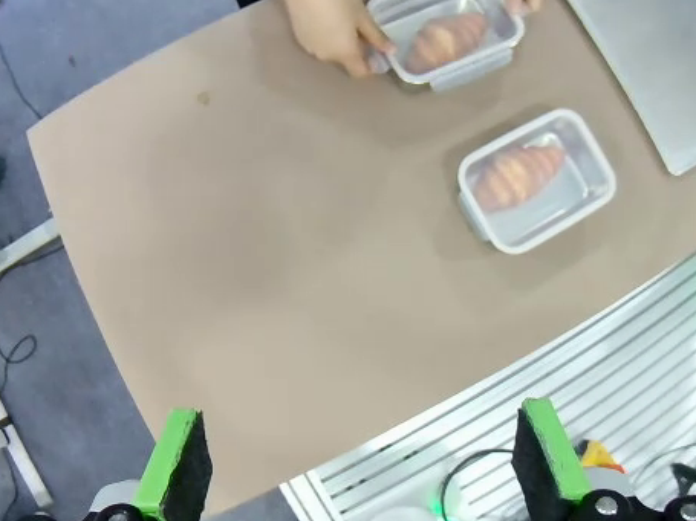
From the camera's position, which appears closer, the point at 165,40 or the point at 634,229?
the point at 634,229

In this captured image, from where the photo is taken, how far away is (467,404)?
0.81 metres

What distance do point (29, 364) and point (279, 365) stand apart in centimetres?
134.5

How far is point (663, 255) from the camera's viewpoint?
2.294ft

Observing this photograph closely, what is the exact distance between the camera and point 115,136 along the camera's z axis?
0.70m

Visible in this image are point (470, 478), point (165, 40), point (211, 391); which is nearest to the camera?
point (211, 391)

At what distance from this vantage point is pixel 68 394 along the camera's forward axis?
1593mm

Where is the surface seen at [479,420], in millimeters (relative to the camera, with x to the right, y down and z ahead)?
(201, 247, 811)

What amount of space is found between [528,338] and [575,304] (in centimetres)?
8.1

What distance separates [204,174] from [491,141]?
379 mm

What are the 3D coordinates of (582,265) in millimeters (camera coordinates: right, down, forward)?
(312, 6, 696)

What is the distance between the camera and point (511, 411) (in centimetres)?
81.4

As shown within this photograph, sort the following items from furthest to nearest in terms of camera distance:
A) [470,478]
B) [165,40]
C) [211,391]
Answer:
[165,40], [470,478], [211,391]

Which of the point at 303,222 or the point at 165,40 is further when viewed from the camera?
the point at 165,40

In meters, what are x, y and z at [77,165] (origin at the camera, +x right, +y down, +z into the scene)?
(-0.375, -0.131, 0.699)

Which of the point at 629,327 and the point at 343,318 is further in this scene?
the point at 629,327

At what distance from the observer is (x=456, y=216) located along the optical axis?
2.295ft

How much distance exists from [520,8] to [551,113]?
152mm

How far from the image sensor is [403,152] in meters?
0.71

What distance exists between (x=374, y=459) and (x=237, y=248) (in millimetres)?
379

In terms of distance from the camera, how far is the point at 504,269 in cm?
69.4

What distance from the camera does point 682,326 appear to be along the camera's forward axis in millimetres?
830

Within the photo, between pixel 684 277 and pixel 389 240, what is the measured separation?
0.55m
